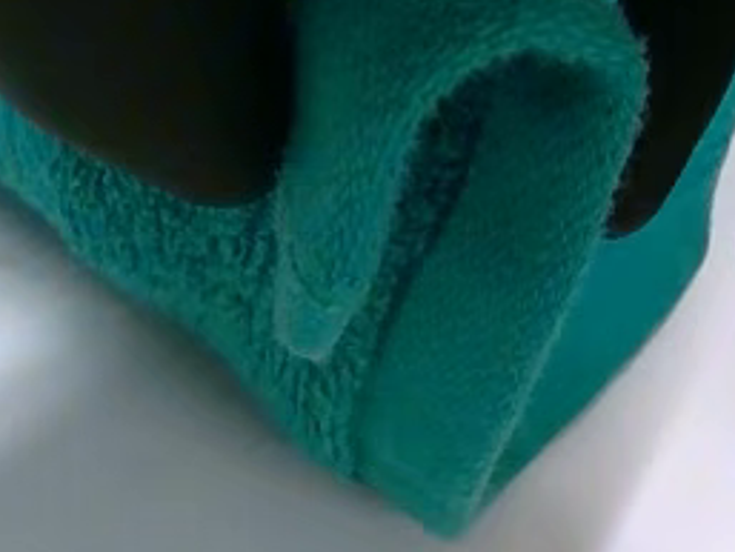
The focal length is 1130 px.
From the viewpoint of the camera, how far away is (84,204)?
0.536 feet

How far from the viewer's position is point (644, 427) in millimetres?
232

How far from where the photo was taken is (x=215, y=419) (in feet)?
0.60

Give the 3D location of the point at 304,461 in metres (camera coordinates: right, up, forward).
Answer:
(-0.010, -0.030, 0.184)

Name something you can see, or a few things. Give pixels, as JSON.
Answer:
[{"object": "towel", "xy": [416, 164]}]

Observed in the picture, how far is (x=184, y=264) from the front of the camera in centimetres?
16.0

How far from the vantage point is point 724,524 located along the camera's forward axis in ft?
0.73

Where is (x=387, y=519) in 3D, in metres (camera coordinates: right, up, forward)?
(0.004, -0.040, 0.184)

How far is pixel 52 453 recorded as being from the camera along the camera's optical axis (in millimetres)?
167

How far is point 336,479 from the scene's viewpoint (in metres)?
0.18

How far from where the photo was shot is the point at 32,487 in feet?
0.53
